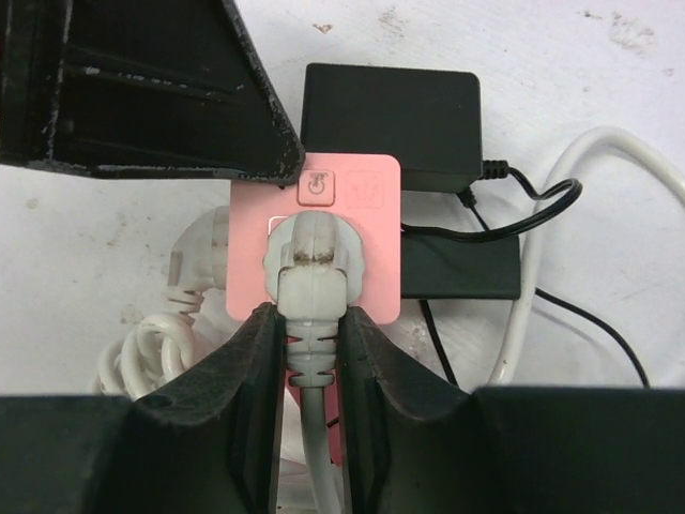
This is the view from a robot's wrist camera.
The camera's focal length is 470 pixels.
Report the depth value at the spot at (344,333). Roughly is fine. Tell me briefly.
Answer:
The spot at (344,333) lies at roughly 5 inches from the camera.
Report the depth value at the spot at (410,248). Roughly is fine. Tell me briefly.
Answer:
The spot at (410,248) lies at roughly 7 inches from the camera.
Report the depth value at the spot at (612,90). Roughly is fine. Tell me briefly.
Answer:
The spot at (612,90) lies at roughly 9 inches from the camera.
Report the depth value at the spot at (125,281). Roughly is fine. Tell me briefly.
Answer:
The spot at (125,281) lies at roughly 10 inches from the camera.
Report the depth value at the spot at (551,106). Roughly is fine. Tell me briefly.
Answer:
The spot at (551,106) lies at roughly 9 inches from the camera.
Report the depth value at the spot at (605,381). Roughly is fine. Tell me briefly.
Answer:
The spot at (605,381) lies at roughly 8 inches from the camera.
